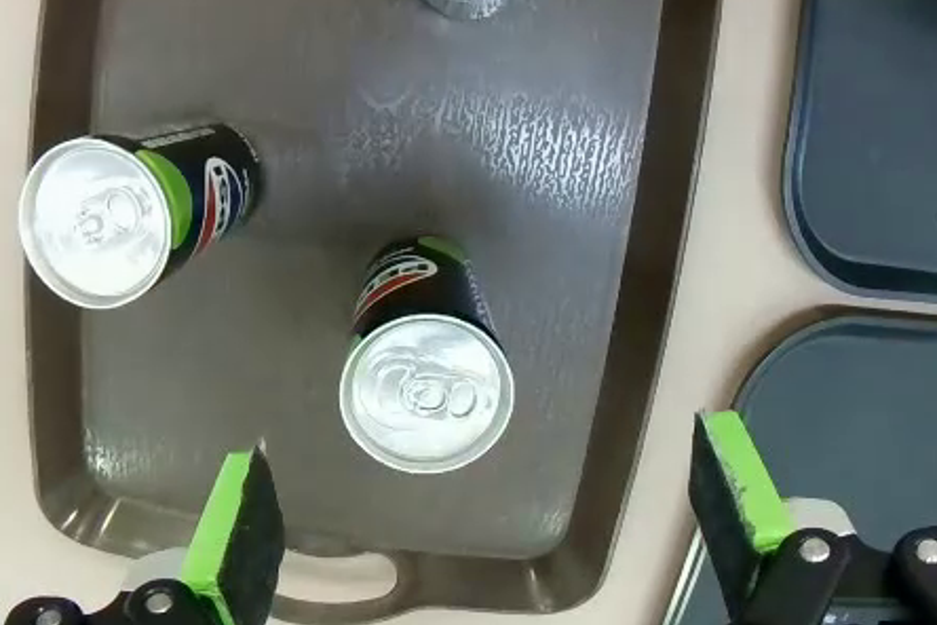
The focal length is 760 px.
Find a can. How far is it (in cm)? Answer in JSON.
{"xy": [119, 210], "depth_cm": 21.2}
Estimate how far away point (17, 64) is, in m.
0.315
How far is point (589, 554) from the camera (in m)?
0.356
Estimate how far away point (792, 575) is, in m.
0.087
